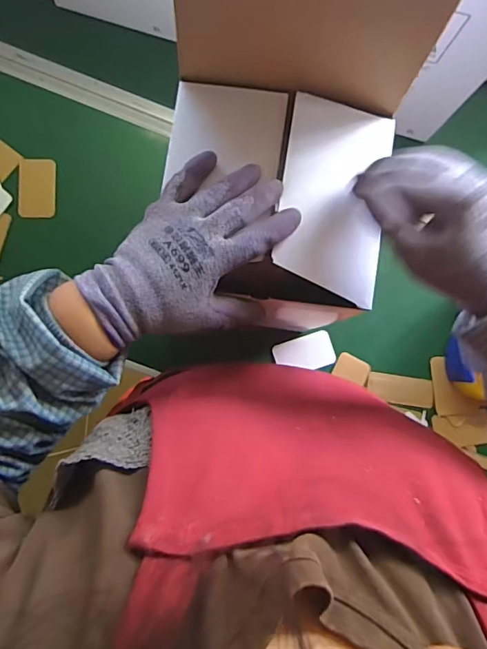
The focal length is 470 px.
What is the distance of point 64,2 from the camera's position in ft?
2.24

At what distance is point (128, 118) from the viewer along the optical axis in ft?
2.29

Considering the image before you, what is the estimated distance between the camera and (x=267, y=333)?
672 millimetres

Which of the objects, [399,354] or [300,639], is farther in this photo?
[399,354]

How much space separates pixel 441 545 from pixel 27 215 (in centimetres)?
64.6

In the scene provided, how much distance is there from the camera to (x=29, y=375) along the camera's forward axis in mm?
311

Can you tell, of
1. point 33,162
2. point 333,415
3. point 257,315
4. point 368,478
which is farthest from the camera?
point 33,162

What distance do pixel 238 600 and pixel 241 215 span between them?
25.8 centimetres

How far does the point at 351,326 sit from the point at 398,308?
0.07 m

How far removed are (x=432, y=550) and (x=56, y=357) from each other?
25.1cm

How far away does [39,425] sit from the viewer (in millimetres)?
338

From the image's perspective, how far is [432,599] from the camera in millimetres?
232

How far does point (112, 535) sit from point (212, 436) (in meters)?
0.09

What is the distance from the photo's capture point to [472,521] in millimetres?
281

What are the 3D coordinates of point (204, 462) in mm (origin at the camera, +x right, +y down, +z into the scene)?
(-25, 87, 296)

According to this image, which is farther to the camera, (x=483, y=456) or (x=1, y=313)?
(x=483, y=456)

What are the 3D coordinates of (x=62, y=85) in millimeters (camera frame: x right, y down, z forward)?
(-264, -350, 686)

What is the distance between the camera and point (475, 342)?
34.1 cm

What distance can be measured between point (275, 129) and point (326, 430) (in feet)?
0.83

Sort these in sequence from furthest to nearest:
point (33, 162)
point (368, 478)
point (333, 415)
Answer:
1. point (33, 162)
2. point (333, 415)
3. point (368, 478)

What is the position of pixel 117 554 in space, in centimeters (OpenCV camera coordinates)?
(-6.3, 11.6, 23.7)

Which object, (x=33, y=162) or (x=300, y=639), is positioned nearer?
(x=300, y=639)

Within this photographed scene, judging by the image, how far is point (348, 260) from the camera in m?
0.39
